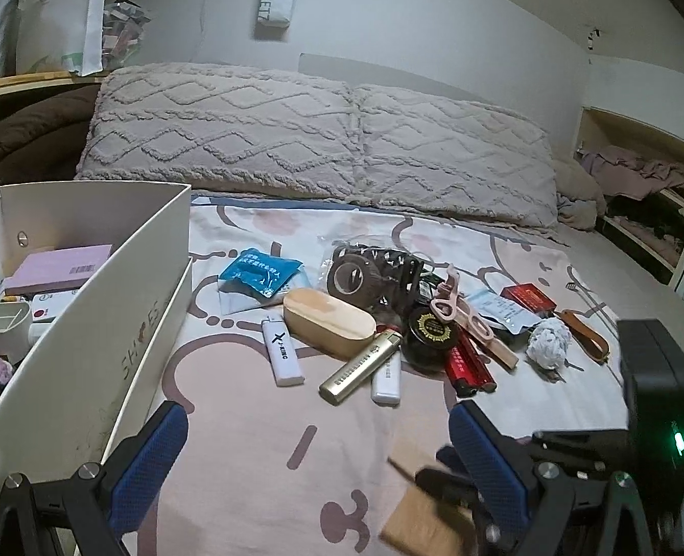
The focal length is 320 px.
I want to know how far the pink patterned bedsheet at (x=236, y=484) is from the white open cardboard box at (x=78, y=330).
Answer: Roughly 117mm.
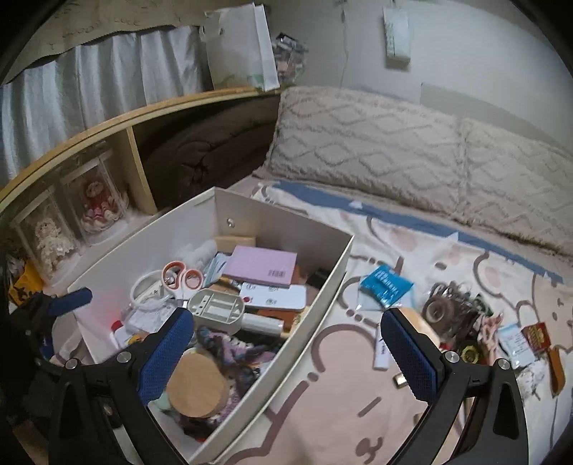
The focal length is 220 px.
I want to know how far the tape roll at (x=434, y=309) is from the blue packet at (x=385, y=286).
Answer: Roughly 89mm.
